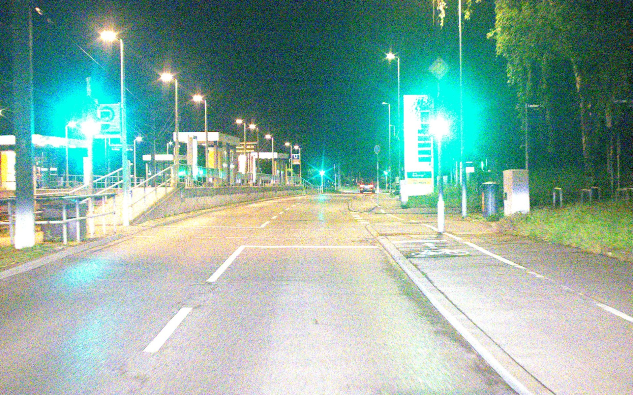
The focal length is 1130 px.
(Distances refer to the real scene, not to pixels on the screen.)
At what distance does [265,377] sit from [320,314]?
366 cm

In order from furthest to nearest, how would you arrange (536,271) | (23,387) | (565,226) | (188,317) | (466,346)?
(565,226)
(536,271)
(188,317)
(466,346)
(23,387)

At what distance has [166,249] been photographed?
21004mm

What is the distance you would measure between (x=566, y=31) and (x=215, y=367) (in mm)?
25242

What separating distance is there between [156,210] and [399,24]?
20715 millimetres

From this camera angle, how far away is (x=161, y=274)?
628 inches

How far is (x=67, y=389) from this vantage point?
7646 millimetres

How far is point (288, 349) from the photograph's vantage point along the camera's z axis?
9.44 m

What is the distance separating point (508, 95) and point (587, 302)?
121 ft

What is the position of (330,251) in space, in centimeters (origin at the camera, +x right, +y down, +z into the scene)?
(30, 106, 2064)

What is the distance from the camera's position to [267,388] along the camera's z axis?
7754 millimetres

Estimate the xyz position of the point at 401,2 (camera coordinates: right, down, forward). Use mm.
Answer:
(3781, -8264, 49075)

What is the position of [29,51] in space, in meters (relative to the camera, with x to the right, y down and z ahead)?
(-5.00, -2.47, 19.81)

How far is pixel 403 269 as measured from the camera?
56.6 ft

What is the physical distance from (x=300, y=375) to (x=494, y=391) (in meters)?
1.43

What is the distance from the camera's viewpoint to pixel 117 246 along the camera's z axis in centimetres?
2172

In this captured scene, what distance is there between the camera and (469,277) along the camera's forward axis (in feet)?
49.0

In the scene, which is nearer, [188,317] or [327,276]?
[188,317]

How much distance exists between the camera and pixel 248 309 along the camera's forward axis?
11960 mm

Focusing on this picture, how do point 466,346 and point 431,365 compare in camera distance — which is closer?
point 431,365

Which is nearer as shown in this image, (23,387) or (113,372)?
(23,387)

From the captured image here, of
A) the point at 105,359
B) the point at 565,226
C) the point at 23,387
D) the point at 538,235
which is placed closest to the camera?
the point at 23,387

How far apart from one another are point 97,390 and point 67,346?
1779mm
